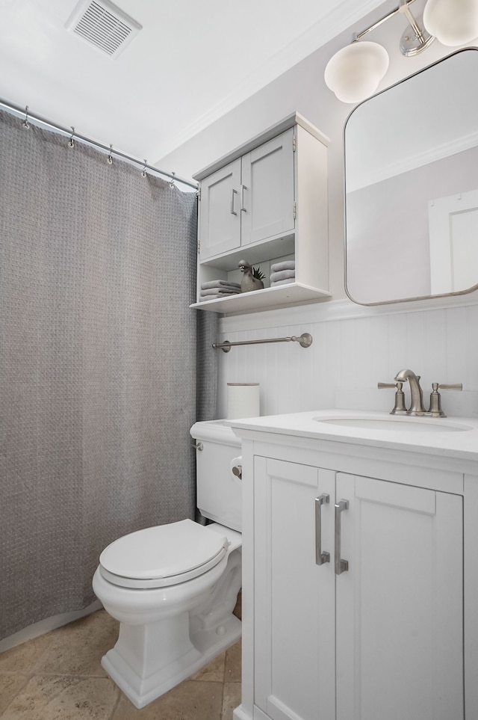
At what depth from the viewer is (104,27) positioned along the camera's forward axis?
1629 mm

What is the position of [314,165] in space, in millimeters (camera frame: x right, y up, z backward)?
(302, 773, -1553)

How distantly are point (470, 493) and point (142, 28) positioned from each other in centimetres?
206

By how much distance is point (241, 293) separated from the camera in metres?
1.73

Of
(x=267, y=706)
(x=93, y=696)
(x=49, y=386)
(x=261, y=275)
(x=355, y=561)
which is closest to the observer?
(x=355, y=561)

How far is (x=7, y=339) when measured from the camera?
142 centimetres

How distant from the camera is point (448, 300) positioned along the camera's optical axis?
1.25 meters

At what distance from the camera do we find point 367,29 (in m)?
1.35

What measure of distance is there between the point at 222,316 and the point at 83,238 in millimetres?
772

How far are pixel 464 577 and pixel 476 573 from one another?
0.02 metres

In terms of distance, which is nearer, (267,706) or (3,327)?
(267,706)

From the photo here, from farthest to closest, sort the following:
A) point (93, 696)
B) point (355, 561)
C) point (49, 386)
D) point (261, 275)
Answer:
point (261, 275) → point (49, 386) → point (93, 696) → point (355, 561)

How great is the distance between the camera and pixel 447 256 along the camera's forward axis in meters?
1.22

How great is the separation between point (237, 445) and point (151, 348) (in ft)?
2.03

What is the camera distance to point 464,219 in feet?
3.93

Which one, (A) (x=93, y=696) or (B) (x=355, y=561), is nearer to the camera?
(B) (x=355, y=561)

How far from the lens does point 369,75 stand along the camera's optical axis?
53.9 inches

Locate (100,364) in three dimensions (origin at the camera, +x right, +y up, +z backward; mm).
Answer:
(-587, -19, -1654)

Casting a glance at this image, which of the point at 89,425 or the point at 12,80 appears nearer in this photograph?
the point at 89,425

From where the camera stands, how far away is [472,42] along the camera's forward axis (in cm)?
122

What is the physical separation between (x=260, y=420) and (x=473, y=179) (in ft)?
3.21

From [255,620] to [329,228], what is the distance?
54.9 inches

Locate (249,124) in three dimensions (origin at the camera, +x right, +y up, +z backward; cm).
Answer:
(5, 119, -197)
